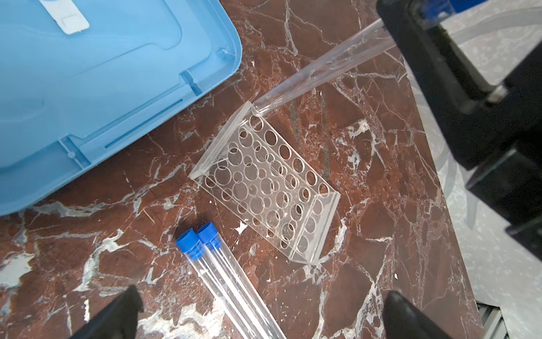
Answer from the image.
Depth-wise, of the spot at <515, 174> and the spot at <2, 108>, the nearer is the spot at <515, 174>.
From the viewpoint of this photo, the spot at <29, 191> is 5.9 inches away.
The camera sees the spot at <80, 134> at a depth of 6.7 inches.
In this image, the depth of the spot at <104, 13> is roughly 7.5 inches.
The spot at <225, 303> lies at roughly 8.5 inches from the camera.
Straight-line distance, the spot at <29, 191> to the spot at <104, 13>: 5.4 inches.
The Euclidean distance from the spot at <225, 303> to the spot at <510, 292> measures 22.2 inches.
